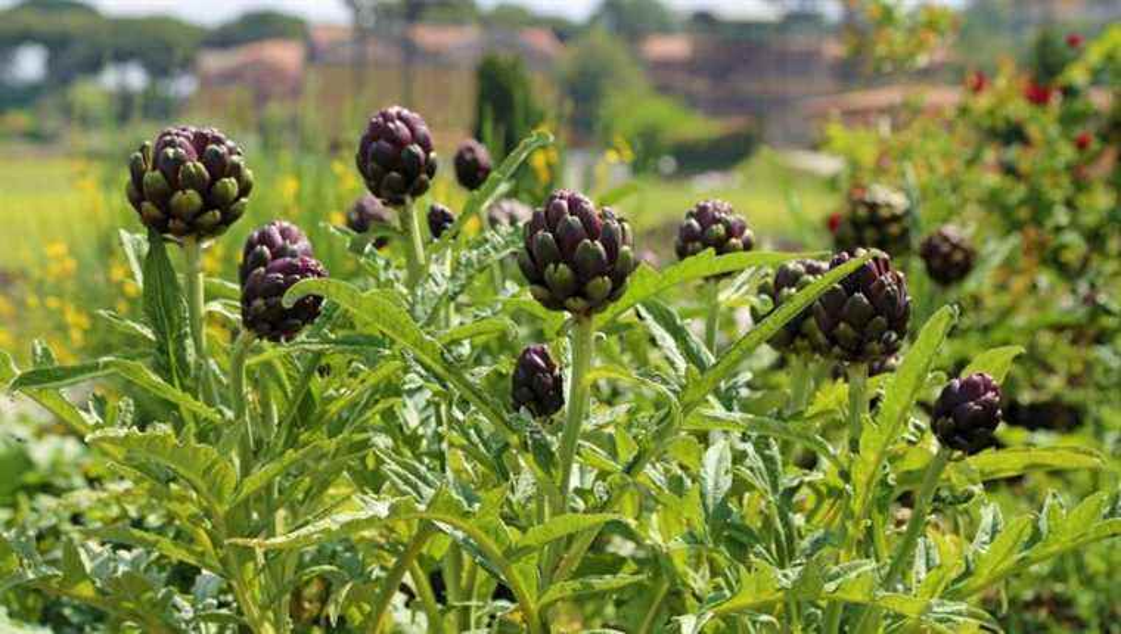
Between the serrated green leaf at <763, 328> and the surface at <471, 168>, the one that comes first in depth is the serrated green leaf at <763, 328>.
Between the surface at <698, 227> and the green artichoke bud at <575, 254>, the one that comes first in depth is the green artichoke bud at <575, 254>.
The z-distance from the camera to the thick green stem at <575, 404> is 1.48 m.
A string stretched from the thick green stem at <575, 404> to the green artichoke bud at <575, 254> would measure 0.13 m.
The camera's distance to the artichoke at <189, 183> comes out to 1.56 m.
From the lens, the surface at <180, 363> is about 1.60 m away.
